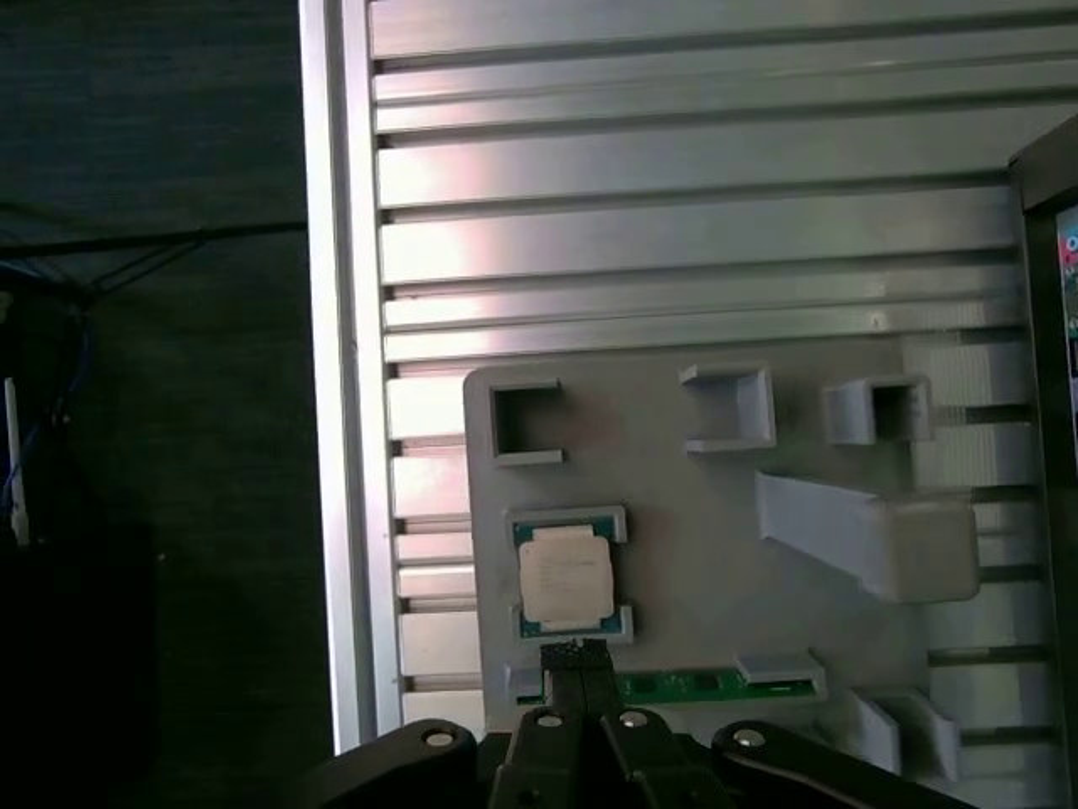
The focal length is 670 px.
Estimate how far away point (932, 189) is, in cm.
33.6
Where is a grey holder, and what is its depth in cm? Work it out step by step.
Pixel: (907, 548)
Edges: (860, 587), (872, 494)
Size in pixels = sqrt((872 - 860)^2 + (587 - 494)^2) = 94 px
Actual size: about 2.8 cm
Distance = focal length * actual size / size in pixels = 670 * 2.8 / 94 = 20.0 cm
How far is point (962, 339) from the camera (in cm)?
33.3
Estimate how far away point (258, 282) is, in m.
1.21
